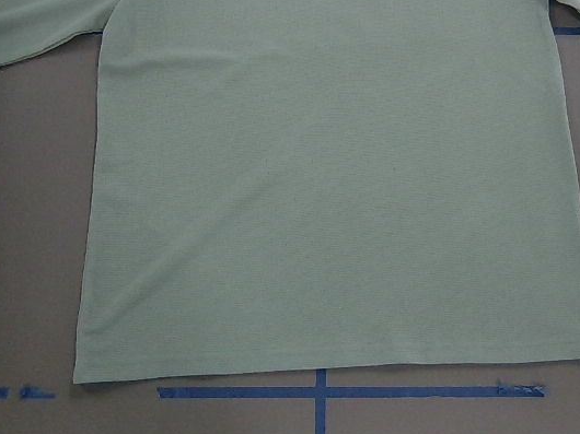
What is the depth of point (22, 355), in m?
0.765
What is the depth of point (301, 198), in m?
0.825
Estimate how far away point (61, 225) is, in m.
0.818
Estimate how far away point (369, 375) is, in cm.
76.6
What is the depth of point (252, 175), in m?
0.829
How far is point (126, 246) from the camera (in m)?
0.803
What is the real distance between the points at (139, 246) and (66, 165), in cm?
12.6
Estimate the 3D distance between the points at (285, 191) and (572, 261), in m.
0.312
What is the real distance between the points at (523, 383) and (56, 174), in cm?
53.6
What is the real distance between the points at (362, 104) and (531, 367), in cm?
33.0
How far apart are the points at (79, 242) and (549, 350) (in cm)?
49.8
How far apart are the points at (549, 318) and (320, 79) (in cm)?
35.6
